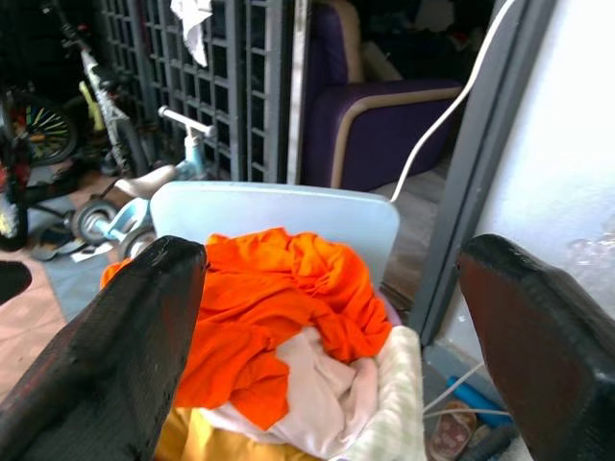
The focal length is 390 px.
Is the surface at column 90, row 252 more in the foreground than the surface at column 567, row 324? no
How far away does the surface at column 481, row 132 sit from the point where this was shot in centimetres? About 77.3 cm.
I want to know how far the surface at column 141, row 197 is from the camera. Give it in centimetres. 135.8 cm, roughly.
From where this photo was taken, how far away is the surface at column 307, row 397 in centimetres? The depth is 33.6 cm.
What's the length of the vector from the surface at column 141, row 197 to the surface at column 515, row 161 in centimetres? Roughly 115.1 cm in a straight line.
